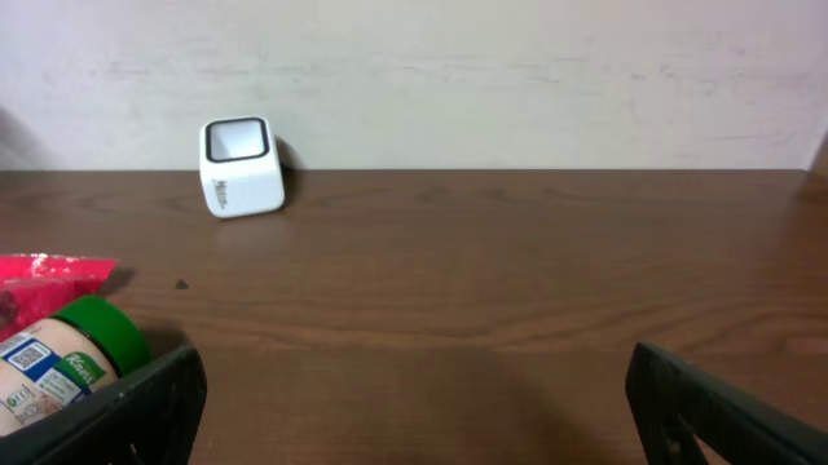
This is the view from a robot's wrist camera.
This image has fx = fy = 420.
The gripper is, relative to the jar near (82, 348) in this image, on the right.
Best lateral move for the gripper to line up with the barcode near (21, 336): left.
